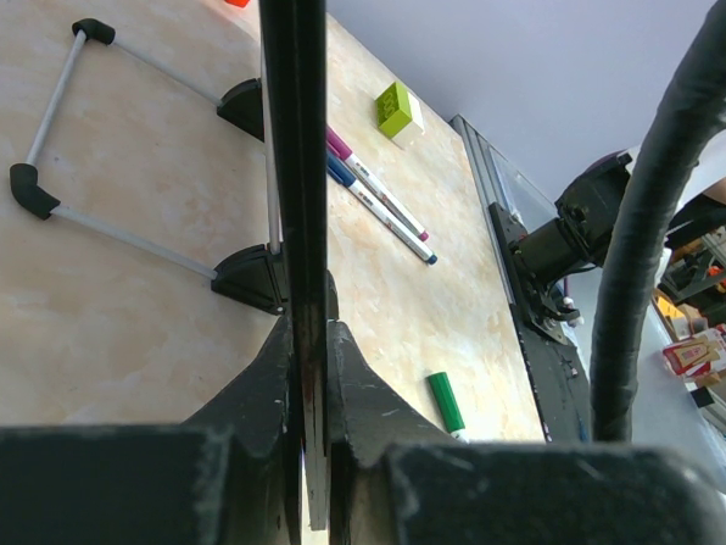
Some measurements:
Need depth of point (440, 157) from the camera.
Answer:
660mm
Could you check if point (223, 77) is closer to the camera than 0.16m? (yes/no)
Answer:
No
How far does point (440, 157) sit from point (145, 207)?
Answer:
464mm
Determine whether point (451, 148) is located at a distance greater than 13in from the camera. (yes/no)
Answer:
Yes
